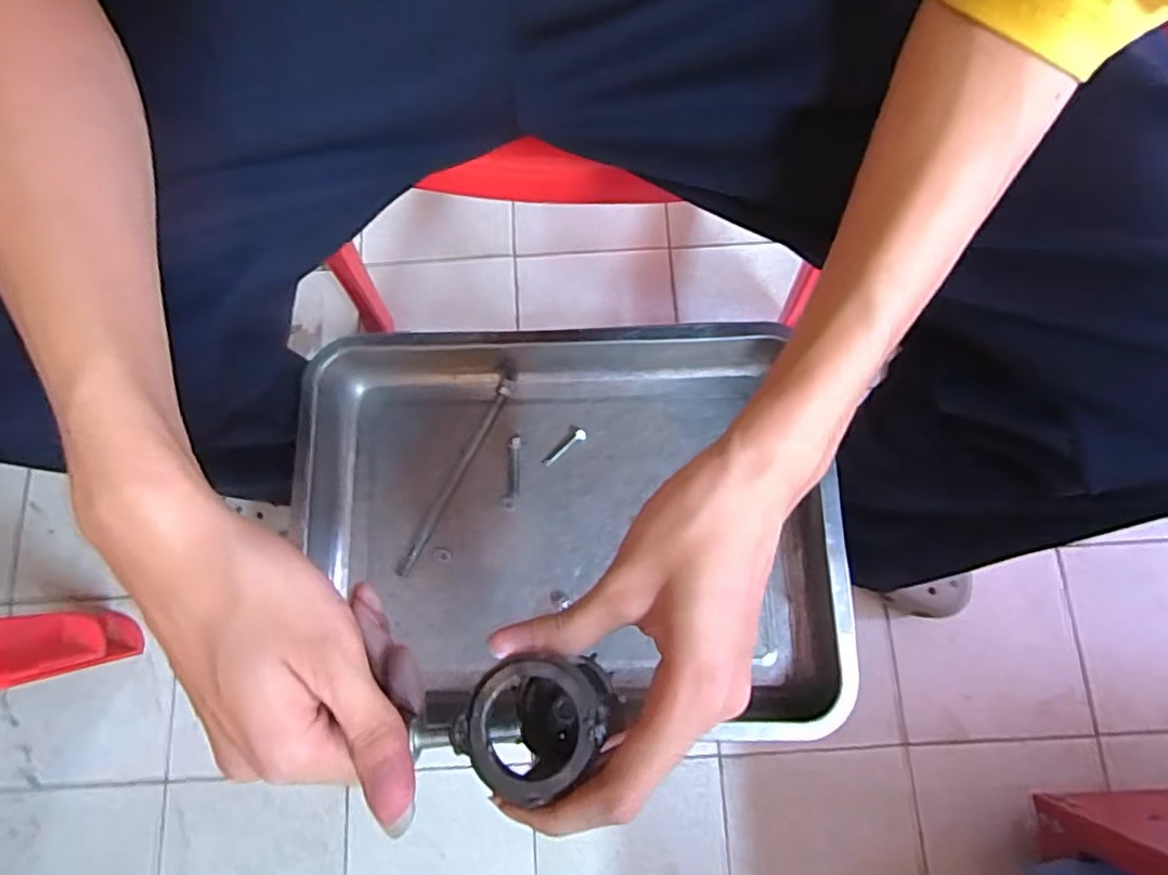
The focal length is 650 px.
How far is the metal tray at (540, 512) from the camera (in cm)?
48.8
